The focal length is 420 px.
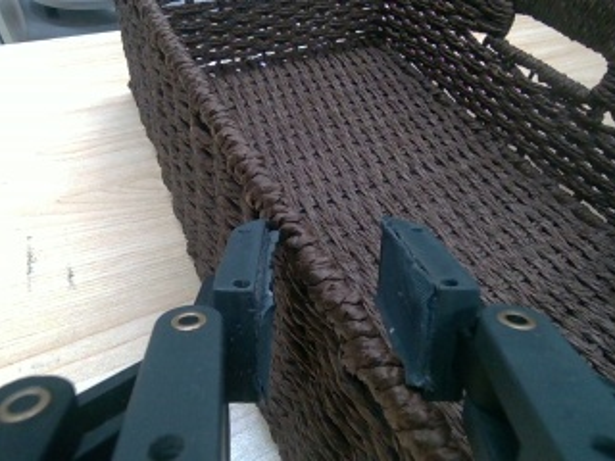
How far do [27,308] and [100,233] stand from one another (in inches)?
2.29

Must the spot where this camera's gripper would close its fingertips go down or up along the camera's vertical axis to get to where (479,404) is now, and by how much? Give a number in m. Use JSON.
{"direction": "down", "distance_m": 0.021}

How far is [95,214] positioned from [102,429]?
0.731ft

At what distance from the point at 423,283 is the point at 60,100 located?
1.176 feet

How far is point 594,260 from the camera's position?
0.25 meters

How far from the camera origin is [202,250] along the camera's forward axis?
207mm

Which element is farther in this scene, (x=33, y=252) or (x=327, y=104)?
(x=327, y=104)

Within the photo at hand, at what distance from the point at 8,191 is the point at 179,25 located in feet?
0.56

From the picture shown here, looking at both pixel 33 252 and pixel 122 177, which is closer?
pixel 33 252

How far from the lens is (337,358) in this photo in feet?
0.29

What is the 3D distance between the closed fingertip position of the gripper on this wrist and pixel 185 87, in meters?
0.10

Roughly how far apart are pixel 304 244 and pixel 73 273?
0.609 feet

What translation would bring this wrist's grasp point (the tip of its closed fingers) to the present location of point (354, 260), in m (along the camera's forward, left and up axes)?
(0.127, -0.024, -0.010)

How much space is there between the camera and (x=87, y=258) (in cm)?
23.4

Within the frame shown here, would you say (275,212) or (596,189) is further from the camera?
(596,189)

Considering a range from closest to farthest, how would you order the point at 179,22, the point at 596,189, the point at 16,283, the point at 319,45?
the point at 16,283 → the point at 596,189 → the point at 179,22 → the point at 319,45

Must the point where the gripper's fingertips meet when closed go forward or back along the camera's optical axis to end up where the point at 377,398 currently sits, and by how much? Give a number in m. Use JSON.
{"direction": "back", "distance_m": 0.037}

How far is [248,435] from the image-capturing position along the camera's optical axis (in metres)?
0.18

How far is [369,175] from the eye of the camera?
0.936 ft

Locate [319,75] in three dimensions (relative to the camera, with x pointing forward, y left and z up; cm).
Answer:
(35.5, -1.0, 13.1)

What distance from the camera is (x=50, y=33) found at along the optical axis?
1.58m

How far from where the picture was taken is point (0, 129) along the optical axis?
0.984 ft

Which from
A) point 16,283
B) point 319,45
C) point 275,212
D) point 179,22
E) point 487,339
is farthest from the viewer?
point 319,45

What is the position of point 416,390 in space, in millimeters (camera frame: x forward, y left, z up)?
(75, -19, -28)

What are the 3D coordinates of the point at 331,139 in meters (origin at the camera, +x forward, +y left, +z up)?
(0.306, -0.017, 0.067)

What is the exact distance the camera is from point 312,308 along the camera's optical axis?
0.309 ft

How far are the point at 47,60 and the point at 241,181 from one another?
0.36m
